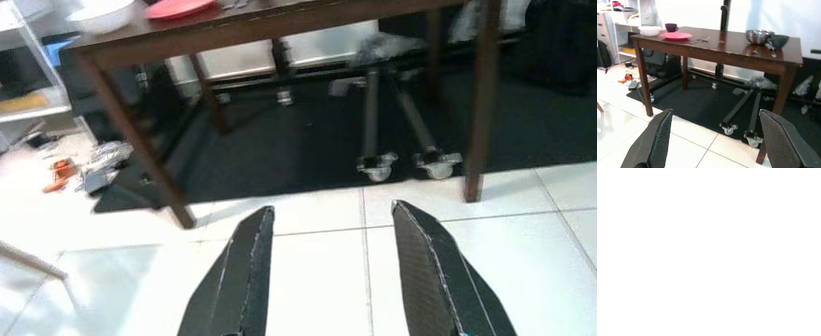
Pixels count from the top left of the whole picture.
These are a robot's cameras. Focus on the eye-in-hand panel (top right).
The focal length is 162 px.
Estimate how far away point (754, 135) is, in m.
1.04
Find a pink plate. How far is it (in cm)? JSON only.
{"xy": [676, 35], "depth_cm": 98.7}
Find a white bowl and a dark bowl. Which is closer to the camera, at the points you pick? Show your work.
White bowl: pixel (650, 30), depth ≈ 100.8 cm
Dark bowl: pixel (778, 41), depth ≈ 79.2 cm
Compare the depths: 79.2 < 100.8
Closer to the camera: dark bowl
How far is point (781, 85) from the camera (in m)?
0.70
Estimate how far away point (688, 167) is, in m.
0.90
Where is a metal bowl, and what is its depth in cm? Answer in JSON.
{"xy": [759, 36], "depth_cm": 83.2}
